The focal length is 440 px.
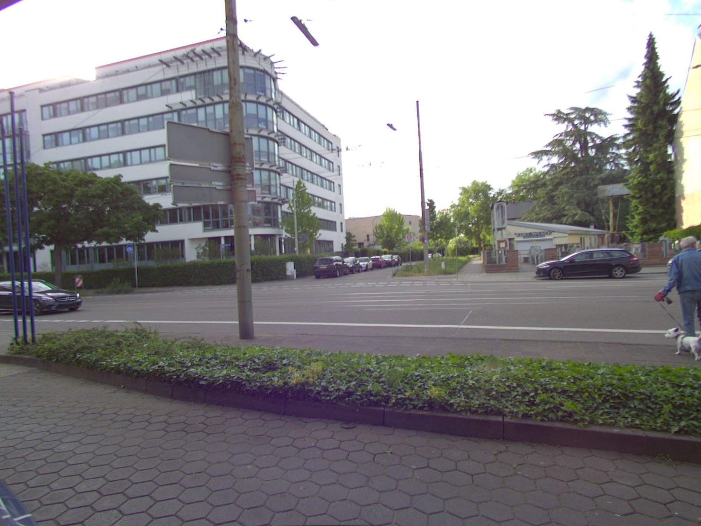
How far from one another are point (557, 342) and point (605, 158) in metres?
84.4

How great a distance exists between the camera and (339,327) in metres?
11.2

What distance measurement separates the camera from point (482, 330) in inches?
386

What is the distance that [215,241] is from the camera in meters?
41.8

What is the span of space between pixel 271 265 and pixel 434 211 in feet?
52.0

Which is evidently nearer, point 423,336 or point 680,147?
point 423,336

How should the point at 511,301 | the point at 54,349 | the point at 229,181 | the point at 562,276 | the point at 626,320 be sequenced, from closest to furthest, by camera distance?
the point at 54,349, the point at 229,181, the point at 626,320, the point at 511,301, the point at 562,276

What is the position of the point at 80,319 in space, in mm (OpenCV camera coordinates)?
(-10067, 2055, 15911)

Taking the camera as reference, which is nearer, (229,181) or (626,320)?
(229,181)

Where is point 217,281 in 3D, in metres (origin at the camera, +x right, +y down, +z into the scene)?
(-9.89, 1.31, 31.91)

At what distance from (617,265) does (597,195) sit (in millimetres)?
51569

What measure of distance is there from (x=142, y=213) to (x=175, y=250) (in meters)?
8.50

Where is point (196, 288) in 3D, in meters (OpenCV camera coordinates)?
(-11.31, 1.82, 31.63)

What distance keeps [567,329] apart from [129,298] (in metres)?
24.7

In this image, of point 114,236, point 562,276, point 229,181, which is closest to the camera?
point 229,181

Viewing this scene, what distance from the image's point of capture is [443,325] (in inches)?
417

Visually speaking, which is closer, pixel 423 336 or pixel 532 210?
pixel 423 336

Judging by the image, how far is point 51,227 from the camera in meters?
29.1

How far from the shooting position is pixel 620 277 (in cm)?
2271

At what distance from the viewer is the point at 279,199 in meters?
43.4

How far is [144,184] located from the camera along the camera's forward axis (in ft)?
142

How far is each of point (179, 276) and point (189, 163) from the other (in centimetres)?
2599

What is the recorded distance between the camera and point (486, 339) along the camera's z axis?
838cm
